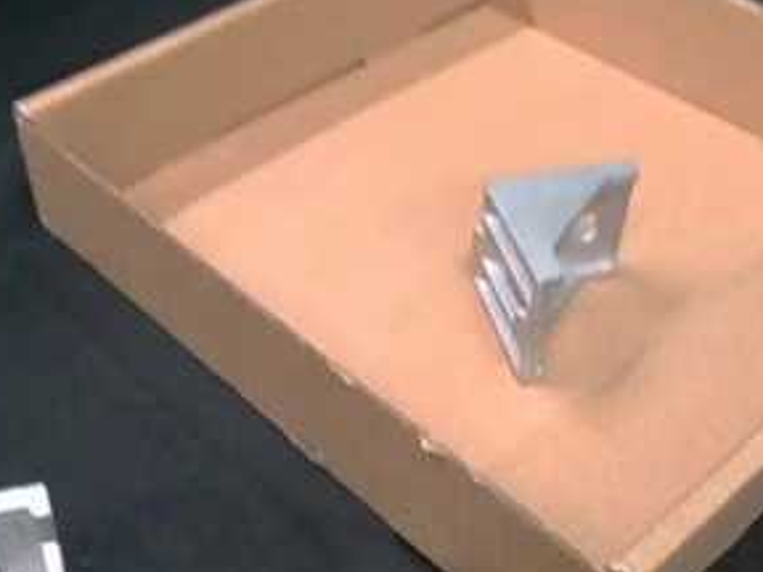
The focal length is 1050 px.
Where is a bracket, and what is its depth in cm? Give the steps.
Location: (547, 234)
Endpoints: (515, 374), (564, 171)
Size in the image = √((564 - 515)² + (374 - 171)²) = 209 px
Actual size ≈ 5.3 cm
Depth = focal length × actual size / size in the image = 1050 × 5.3 / 209 = 26.6 cm
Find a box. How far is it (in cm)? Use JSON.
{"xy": [276, 168], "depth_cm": 32.8}
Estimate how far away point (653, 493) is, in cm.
24.3
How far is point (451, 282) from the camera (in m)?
0.29
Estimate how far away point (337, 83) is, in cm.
36.0
